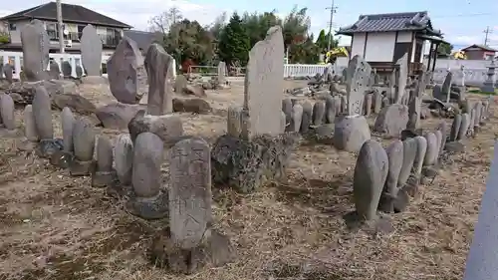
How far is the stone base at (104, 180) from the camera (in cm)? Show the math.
Edges: (91, 178), (114, 178)
Physical size ≈ 23.5 cm
Size in pixels = 114 − 91 = 23 px
Focal length ≈ 360 px
Distance = focal length × physical size ÷ size in pixels = 360 × 23.5 ÷ 23 = 367.8 cm
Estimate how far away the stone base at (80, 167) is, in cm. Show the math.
Edges: (70, 165), (94, 165)
Physical size ≈ 27.4 cm
Size in pixels = 94 − 70 = 24 px
Distance = focal length × physical size ÷ size in pixels = 360 × 27.4 ÷ 24 = 411.0 cm
